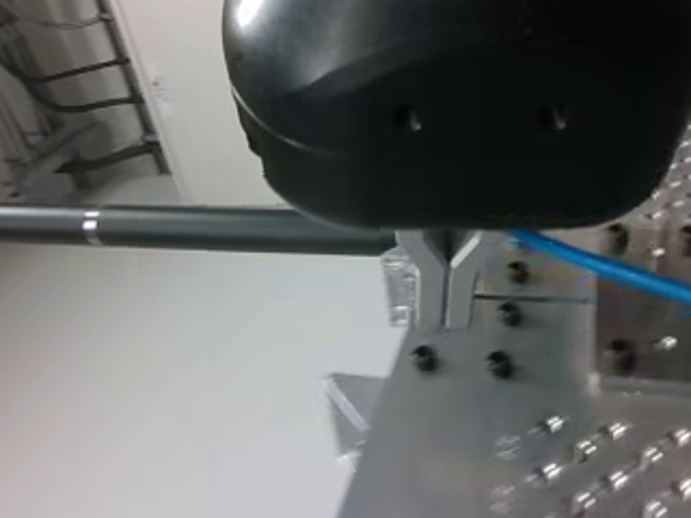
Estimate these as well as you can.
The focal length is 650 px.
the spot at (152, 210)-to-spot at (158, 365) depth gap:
93 centimeters.
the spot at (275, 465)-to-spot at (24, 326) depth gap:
45 centimeters.
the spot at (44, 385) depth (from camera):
142 centimeters.
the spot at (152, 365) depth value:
140 centimeters.
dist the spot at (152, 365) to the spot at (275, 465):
40 centimeters.
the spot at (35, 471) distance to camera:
124 centimeters.
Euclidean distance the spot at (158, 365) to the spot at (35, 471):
29 centimeters.
